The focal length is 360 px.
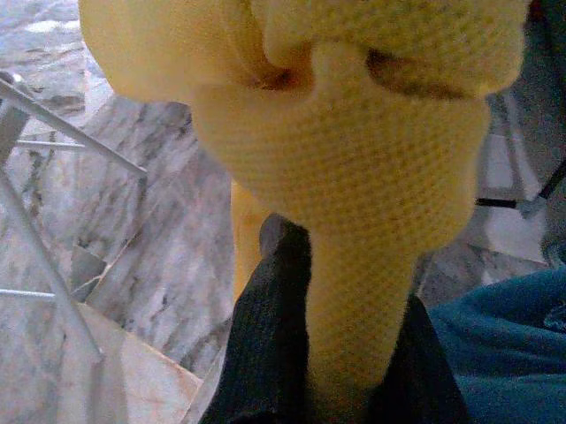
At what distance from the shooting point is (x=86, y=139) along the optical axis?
25.20 inches

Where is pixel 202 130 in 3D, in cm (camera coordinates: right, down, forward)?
(-1.5, -1.4, 6.7)

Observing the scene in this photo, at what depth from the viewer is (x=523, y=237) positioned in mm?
803

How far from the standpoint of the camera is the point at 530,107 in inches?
36.33

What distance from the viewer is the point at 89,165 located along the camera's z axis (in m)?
0.90

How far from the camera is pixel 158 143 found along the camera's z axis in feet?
3.02

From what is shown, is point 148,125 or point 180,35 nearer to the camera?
point 180,35

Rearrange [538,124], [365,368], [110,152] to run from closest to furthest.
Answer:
[365,368]
[110,152]
[538,124]

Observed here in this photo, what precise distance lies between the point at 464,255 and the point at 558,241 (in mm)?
205

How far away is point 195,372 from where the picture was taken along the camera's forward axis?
721 mm

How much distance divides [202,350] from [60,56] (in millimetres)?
923

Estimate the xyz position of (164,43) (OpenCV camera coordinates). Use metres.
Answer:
(-0.026, -0.036, 0.078)

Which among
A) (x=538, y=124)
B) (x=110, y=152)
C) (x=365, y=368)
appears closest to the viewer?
(x=365, y=368)

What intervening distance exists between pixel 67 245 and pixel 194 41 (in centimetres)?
90.0

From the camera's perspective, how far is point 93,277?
79.4 cm

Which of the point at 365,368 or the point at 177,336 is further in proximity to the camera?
the point at 177,336

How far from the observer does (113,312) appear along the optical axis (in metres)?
0.77

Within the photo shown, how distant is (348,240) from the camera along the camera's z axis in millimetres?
53

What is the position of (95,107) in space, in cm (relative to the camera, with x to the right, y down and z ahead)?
(-50.2, -27.2, 96.4)

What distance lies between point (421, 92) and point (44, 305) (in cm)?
92.7

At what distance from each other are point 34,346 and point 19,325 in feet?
0.20

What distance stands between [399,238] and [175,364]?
77.8 cm

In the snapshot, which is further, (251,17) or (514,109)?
(514,109)
